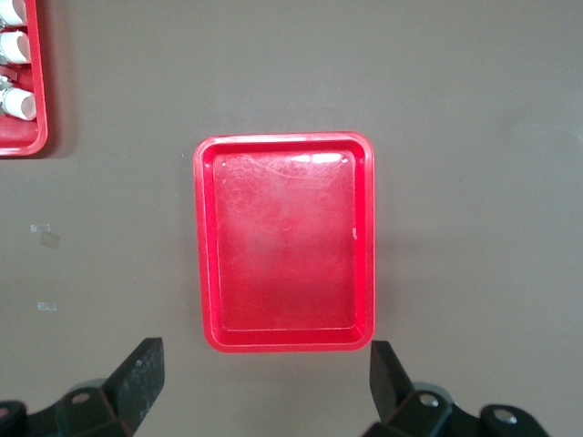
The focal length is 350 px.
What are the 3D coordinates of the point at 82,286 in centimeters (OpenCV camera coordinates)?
(-34.8, 10.9, 57.6)

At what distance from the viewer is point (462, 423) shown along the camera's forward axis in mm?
101

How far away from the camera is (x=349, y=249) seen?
21.95 inches

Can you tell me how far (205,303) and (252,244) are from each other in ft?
0.38

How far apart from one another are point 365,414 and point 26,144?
0.70m

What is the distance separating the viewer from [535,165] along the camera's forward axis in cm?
53.7

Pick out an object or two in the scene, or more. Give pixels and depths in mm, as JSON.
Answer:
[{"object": "tray", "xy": [284, 242], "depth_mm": 559}]

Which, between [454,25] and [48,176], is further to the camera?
[48,176]

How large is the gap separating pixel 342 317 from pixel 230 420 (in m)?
0.26

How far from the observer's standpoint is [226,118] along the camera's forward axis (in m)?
0.54

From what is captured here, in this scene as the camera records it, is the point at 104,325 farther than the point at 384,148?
Yes

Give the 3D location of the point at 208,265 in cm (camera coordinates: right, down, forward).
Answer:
(-13.2, 7.0, 54.3)

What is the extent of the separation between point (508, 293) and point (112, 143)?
0.67 meters

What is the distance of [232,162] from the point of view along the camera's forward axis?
546mm

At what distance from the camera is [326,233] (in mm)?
555

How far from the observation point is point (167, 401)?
59.5 centimetres

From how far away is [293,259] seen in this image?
562mm

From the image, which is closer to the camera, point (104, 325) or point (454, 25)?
point (454, 25)
